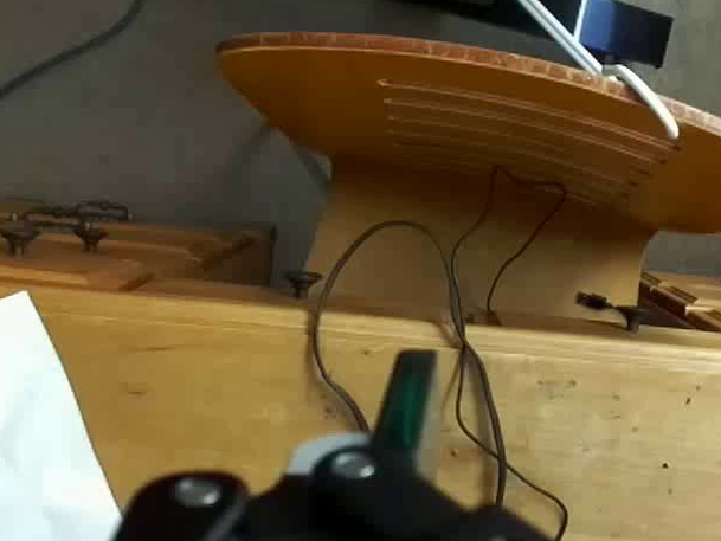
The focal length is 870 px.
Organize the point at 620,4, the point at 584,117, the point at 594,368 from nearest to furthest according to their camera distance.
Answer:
the point at 584,117, the point at 594,368, the point at 620,4

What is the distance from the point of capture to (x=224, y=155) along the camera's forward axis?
1368mm

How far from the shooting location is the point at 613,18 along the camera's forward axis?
128.4cm

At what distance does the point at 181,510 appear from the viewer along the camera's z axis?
108mm

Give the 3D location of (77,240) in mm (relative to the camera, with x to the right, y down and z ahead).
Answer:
(-247, -26, 829)

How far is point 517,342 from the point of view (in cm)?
59.3

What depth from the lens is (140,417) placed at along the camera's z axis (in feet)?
2.01

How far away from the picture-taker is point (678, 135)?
496 mm

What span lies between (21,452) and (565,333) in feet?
1.22

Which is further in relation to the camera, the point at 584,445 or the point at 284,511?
the point at 584,445

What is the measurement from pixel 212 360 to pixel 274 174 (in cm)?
78.8

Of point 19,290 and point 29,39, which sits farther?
point 29,39

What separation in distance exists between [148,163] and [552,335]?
3.019 feet

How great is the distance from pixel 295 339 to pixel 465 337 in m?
0.12

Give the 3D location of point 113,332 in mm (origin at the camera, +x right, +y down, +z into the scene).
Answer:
(-159, 41, 605)

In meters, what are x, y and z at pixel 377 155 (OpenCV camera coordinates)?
(0.014, -0.090, 0.691)

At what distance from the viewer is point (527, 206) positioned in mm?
693

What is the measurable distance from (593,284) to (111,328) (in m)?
0.36

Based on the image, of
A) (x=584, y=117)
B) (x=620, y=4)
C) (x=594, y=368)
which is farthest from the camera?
(x=620, y=4)

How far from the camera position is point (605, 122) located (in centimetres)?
51.1

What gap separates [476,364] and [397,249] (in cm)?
14.3

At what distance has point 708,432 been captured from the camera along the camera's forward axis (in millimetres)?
590

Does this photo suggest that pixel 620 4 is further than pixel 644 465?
Yes
